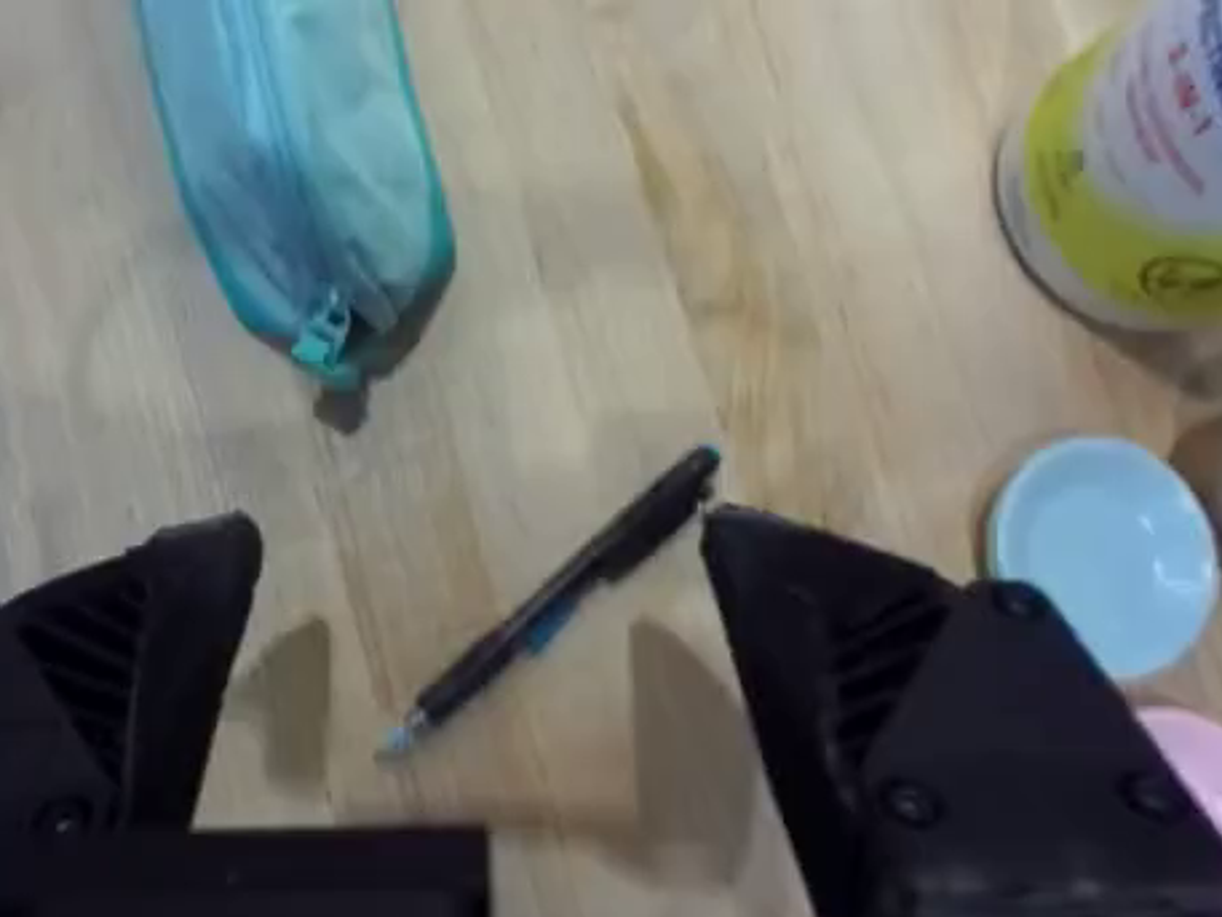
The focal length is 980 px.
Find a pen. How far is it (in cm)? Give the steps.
Location: (643, 525)
Endpoints: (387, 755), (718, 459)
Span in pixels = sqrt((718 - 387)**2 + (755 - 459)**2) = 444 px
Actual span ~ 14.4 cm
Depth = focal length * actual span / span in pixels = 980 * 14.4 / 444 = 31.8 cm
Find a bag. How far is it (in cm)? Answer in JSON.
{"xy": [306, 169], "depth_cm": 24.8}
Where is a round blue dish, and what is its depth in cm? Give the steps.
Location: (1100, 530)
Endpoints: (1018, 469), (1202, 624)
Span in pixels = sqrt((1202 - 1018)**2 + (624 - 469)**2) = 241 px
Actual span ~ 7.8 cm
Depth = focal length * actual span / span in pixels = 980 * 7.8 / 241 = 31.7 cm
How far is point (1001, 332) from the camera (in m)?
0.354
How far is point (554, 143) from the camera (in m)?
0.350
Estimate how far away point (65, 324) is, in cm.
32.1
